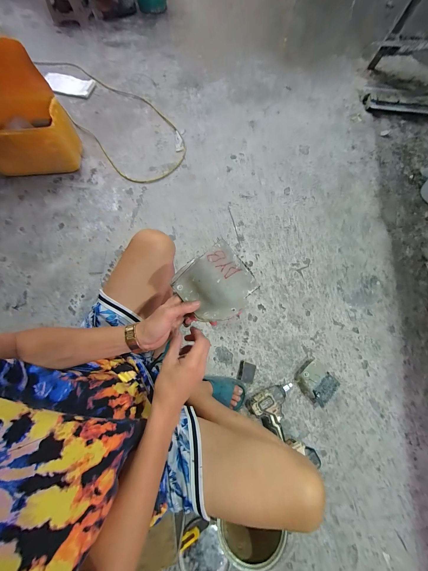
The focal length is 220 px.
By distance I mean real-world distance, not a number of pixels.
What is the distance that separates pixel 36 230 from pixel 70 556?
121.8 cm

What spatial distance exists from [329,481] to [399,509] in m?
0.232

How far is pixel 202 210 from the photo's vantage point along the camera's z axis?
1.108 metres

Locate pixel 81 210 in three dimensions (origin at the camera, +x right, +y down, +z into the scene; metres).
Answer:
(-0.662, -0.372, 1.086)

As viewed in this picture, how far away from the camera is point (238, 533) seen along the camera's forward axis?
0.581 metres

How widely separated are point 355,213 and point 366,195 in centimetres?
15.4

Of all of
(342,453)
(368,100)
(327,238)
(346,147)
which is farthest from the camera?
(368,100)

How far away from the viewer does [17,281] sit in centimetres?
95.1

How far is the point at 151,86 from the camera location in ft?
5.020

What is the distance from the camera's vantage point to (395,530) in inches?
26.22

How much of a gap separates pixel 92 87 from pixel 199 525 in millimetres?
2466

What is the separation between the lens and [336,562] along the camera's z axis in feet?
2.085

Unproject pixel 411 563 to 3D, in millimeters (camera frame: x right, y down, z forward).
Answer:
(582, 817, 640)

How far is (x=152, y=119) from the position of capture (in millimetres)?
1392

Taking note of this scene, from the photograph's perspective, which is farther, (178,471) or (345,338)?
(345,338)

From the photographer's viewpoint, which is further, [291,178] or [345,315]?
[291,178]

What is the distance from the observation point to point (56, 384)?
0.347m

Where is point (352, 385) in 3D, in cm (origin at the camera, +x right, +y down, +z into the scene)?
(51.3, 37.0, 80.7)

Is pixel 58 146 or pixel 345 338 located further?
pixel 58 146

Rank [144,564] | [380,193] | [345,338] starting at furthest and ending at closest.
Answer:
1. [380,193]
2. [345,338]
3. [144,564]

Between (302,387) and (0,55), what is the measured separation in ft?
5.798

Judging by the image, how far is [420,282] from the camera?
0.957 metres

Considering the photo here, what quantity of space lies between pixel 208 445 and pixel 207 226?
88.9cm
